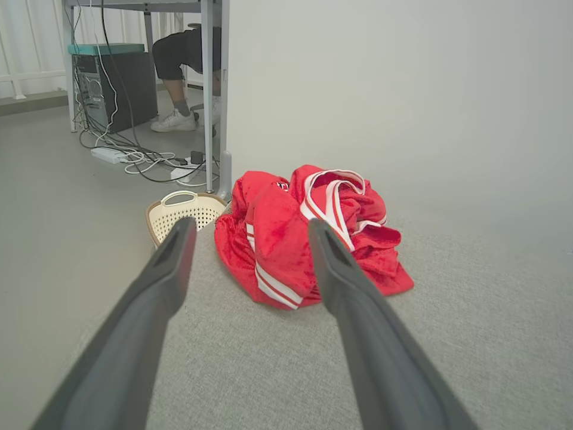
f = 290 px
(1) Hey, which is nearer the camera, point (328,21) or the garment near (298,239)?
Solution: the garment near (298,239)
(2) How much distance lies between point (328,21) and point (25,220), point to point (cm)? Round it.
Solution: 131 cm
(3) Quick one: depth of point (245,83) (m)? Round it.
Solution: 0.88 m
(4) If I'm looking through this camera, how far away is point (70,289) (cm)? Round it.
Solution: 82 cm
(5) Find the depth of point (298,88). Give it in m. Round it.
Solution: 0.82 m
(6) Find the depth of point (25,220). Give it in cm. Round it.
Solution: 107 cm
